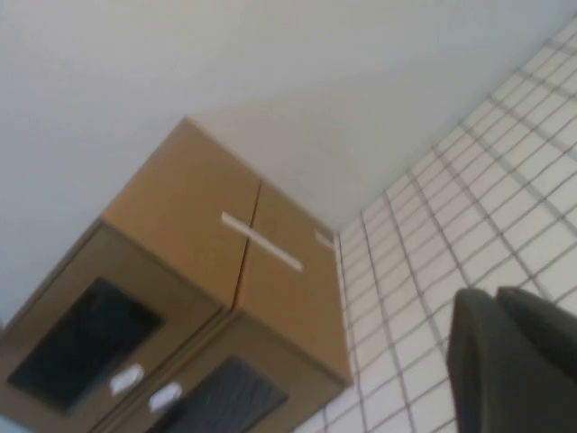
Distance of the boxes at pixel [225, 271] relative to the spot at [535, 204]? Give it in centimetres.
roughly 27 cm

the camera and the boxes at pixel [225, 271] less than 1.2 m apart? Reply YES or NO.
YES

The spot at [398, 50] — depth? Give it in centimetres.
roughly 63 cm

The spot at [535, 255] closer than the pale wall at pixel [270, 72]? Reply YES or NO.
YES

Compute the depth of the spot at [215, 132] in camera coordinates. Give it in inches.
roughly 26 in

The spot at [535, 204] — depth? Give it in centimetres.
roughly 45 cm

